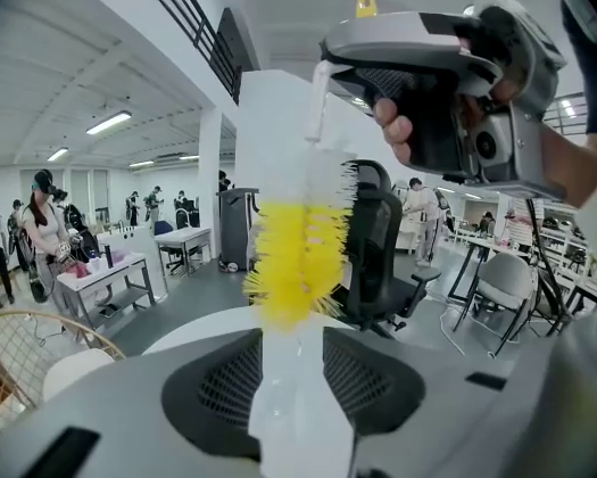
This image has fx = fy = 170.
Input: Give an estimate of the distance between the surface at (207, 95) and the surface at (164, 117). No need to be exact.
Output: Approximately 5ft.
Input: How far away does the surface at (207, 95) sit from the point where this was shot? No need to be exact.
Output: I'd say 6ft.
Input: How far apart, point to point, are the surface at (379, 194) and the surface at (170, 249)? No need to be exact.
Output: My estimate is 10ft.
